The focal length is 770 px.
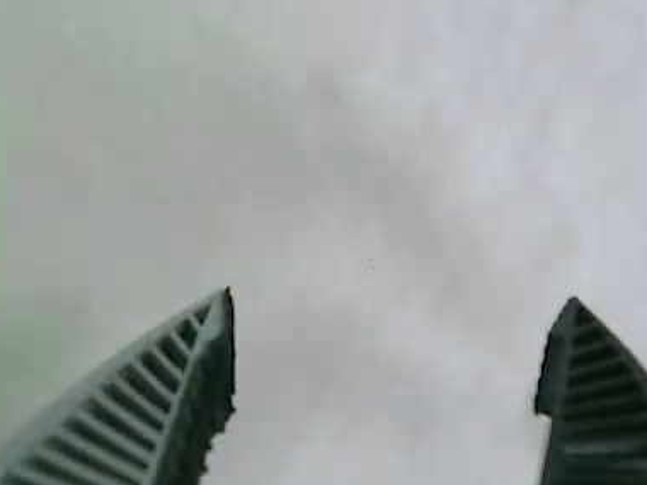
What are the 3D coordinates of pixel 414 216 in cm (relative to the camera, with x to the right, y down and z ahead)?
(1.9, -0.5, 15.8)

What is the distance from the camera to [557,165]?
0.516ft

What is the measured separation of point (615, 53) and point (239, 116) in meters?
0.077

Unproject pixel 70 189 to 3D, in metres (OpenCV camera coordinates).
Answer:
(-0.054, -0.011, 0.160)

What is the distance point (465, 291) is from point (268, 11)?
71 mm

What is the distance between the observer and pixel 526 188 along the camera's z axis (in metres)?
0.158

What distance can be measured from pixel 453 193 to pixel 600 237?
30 millimetres

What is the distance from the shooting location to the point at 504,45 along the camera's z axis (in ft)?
0.514

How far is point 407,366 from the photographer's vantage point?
0.523ft

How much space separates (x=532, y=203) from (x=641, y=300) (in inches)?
1.11

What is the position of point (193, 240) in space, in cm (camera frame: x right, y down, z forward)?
(-2.7, 0.0, 16.0)

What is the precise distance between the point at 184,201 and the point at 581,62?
0.086 metres

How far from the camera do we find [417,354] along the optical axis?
159 millimetres

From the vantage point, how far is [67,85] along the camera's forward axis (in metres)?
0.160

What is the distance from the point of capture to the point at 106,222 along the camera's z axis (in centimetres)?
16.0

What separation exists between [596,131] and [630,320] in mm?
38

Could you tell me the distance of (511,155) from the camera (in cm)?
15.7

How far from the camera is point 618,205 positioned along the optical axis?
157 mm
